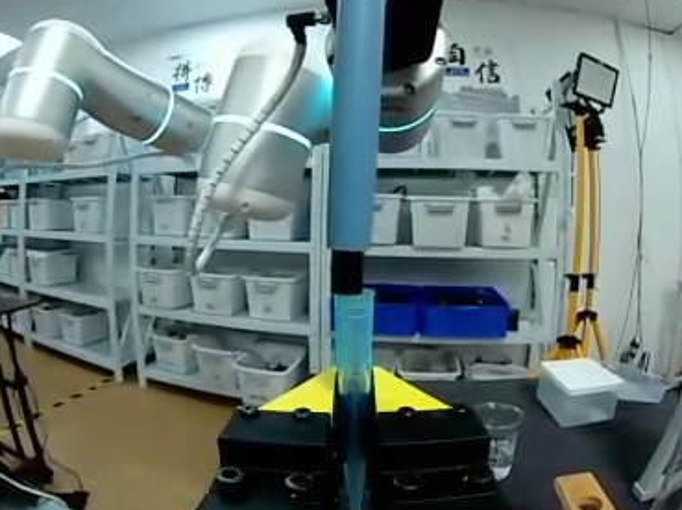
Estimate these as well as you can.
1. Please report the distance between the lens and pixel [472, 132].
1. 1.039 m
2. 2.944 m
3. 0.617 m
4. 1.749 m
4
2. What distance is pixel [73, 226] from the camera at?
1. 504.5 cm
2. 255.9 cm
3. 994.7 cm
2
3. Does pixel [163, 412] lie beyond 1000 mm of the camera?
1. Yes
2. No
1
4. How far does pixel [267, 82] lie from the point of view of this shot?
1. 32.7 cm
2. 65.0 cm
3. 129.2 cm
1
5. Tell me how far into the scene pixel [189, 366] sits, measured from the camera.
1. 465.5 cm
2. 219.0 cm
2
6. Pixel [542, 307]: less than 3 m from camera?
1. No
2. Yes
2
